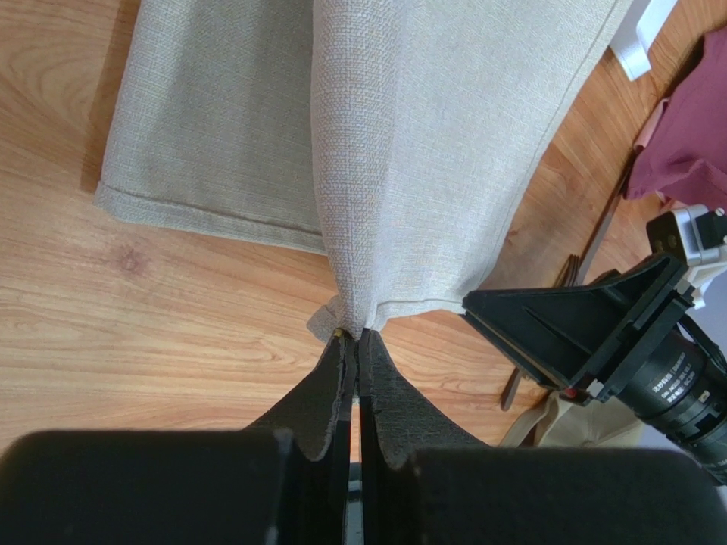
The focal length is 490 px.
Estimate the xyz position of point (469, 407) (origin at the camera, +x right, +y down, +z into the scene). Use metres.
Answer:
(0.097, 0.124, 0.451)

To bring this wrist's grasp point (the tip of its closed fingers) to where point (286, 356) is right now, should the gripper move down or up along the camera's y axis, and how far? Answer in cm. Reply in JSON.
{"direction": "down", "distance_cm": 2.7}

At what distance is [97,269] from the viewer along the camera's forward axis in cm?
18.8

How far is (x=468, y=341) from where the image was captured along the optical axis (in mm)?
395

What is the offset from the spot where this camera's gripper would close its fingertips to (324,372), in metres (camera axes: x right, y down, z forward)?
(-0.006, 0.001, -0.045)

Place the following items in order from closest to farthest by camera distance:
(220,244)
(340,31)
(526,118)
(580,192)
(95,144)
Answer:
(340,31) < (95,144) < (220,244) < (526,118) < (580,192)

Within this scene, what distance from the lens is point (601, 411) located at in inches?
22.12

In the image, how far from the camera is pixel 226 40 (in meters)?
0.18

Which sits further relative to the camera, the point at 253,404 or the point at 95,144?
the point at 253,404

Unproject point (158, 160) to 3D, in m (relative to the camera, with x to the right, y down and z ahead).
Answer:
(-0.076, -0.041, 0.181)

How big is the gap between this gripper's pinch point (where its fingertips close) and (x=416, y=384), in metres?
0.24

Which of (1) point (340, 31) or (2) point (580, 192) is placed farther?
(2) point (580, 192)

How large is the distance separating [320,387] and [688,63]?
47.1 cm

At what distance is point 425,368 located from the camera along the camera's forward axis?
1.226 ft

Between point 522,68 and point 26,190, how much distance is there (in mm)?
249

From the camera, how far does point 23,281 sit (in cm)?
17.4

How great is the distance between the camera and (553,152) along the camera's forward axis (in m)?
0.35

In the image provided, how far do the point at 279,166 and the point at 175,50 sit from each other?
0.06 m

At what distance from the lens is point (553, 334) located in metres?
0.29

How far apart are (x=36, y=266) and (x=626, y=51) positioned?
34.2cm

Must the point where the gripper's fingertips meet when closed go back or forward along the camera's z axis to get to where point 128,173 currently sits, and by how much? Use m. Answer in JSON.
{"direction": "forward", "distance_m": 0.028}

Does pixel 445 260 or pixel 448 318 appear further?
pixel 448 318

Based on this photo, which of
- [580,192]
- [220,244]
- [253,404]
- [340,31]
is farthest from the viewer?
[580,192]

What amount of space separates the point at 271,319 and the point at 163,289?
6.2 centimetres

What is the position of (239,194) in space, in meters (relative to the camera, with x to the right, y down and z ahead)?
(-0.053, -0.033, 0.209)

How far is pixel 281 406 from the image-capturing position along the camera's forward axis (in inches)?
3.38

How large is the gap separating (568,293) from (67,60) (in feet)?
0.89
